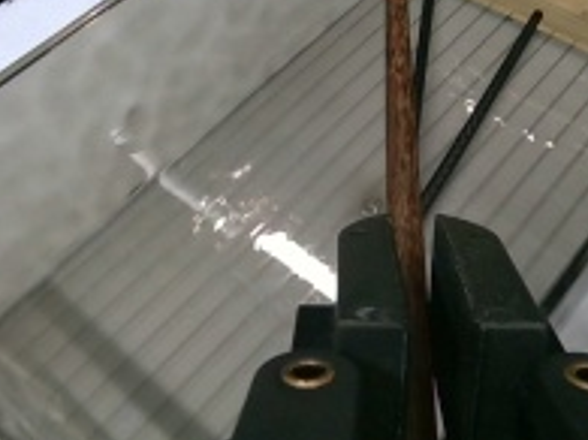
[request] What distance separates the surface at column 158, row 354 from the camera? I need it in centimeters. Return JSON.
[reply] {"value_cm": 21.7}
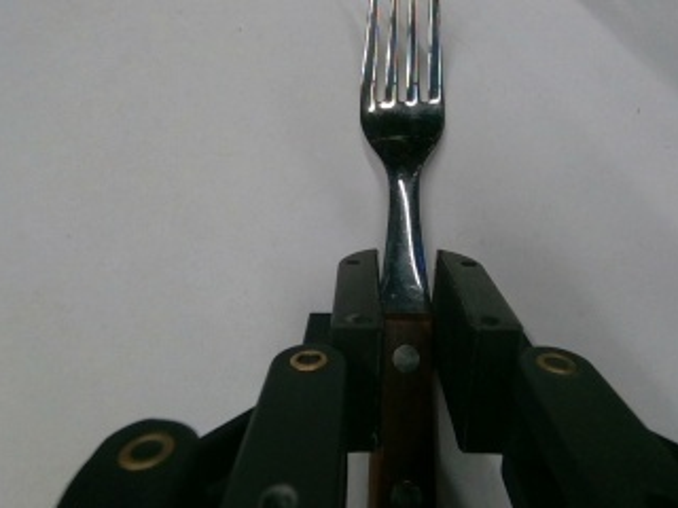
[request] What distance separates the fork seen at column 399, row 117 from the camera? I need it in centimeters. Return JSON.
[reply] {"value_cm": 11.4}
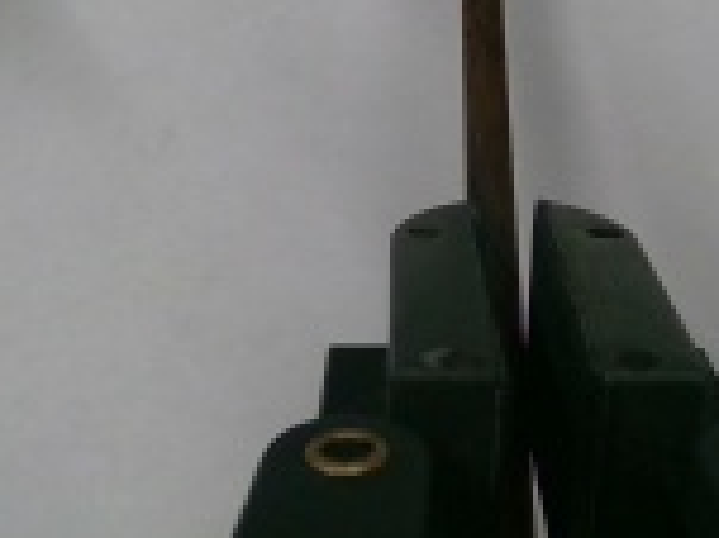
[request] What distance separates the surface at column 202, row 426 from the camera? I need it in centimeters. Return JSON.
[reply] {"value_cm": 13.6}
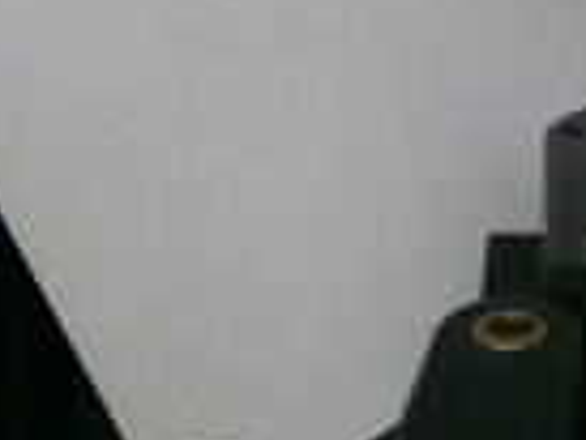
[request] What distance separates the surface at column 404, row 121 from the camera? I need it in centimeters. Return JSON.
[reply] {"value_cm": 12.7}
